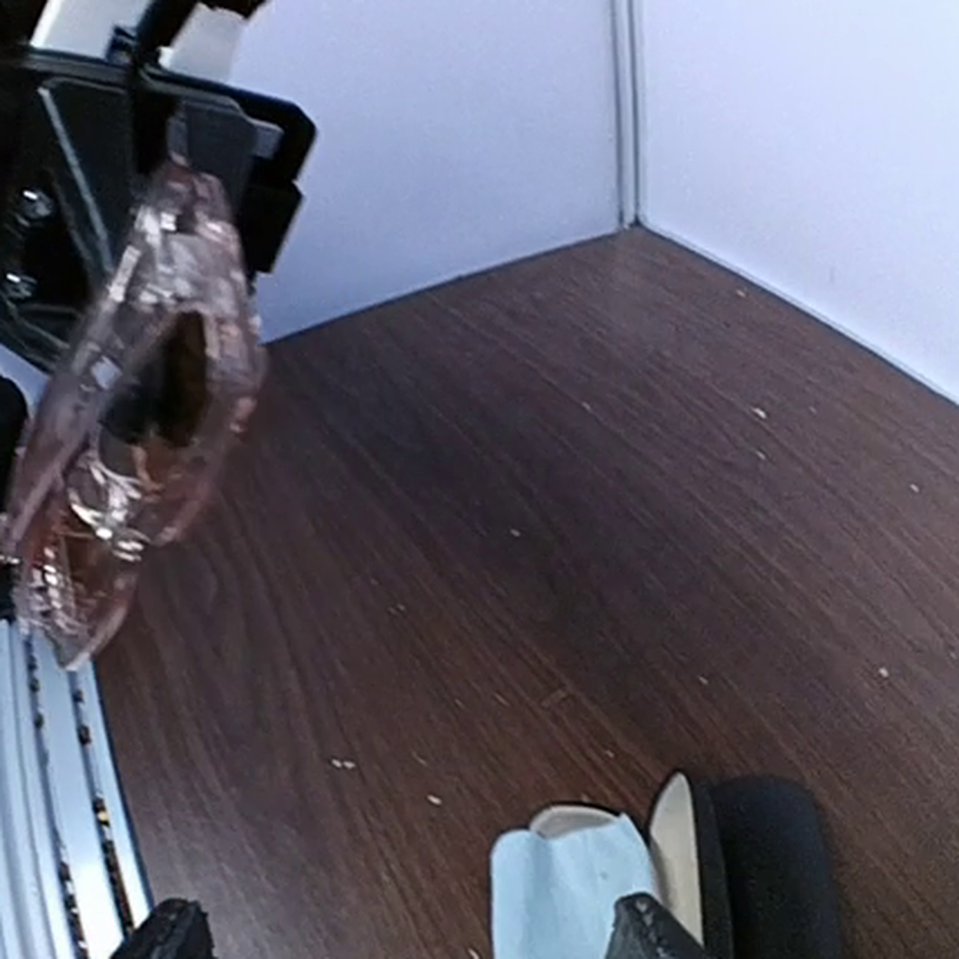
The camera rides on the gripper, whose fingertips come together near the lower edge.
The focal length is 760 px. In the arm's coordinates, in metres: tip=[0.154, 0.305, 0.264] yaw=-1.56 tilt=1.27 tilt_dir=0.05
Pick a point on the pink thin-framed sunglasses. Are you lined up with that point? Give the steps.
Pink thin-framed sunglasses: at (137, 425)
Going straight down, the gripper lands: below the image
Error right in the image ≈ -0.035 m
Error up in the image ≈ 0.062 m
Image right, in the arm's axes = (cos(yaw), sin(yaw)) = (cos(-1.56), sin(-1.56)) = (0.011, -1.000)
Image up, in the arm's axes = (-sin(yaw), cos(yaw)) = (1.000, 0.011)
Move = error right × image right + error up × image up = -0.035 × (0.011, -1.000) + 0.062 × (1.000, 0.011) = (0.062, 0.036) m
Goal = tip + move = (0.154, 0.305) + (0.062, 0.036) = (0.216, 0.341) m
Length of the move = √(0.062² + 0.036²) = 0.072 m
Lined up (within 0.02 m)? 0.072 ≥ 0.02, so no
